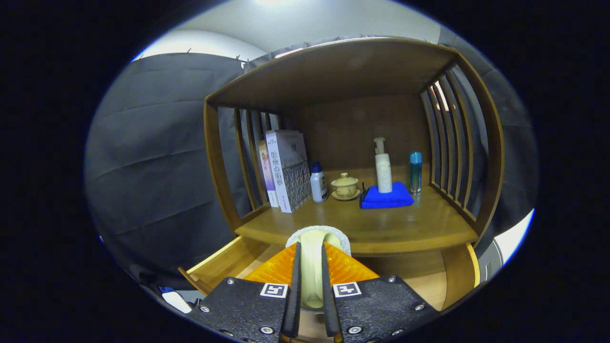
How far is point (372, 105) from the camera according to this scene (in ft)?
1.425

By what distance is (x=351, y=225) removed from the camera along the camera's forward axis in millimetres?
295

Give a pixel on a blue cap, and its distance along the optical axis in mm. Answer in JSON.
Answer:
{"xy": [316, 167], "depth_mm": 436}

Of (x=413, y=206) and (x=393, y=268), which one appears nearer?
(x=393, y=268)

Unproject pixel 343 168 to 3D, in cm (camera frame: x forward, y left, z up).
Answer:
(52.9, -11.6, 3.7)

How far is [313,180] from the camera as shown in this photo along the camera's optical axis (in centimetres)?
43.2

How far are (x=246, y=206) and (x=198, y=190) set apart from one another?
0.321m

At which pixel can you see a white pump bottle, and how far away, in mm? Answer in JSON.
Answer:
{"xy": [382, 166], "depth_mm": 401}

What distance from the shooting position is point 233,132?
878mm

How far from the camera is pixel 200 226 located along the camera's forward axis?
68.8 cm

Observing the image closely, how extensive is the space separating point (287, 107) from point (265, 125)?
10.4cm

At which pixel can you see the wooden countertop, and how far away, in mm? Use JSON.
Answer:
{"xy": [405, 228], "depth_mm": 236}

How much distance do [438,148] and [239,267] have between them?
64.5cm

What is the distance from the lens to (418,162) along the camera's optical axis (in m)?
0.344

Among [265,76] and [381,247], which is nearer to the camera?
[381,247]

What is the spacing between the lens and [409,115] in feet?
1.287

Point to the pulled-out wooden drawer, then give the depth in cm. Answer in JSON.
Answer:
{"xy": [224, 267], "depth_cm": 25.7}

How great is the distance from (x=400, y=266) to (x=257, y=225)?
1.173 ft

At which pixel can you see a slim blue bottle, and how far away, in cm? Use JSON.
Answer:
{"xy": [415, 172], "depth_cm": 35.8}

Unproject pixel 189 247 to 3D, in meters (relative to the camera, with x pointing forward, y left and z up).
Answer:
(0.599, 0.687, -0.460)

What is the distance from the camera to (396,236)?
0.731ft

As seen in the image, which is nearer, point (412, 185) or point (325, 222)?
point (325, 222)

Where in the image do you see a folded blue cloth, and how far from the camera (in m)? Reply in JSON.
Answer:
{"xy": [387, 197], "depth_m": 0.356}
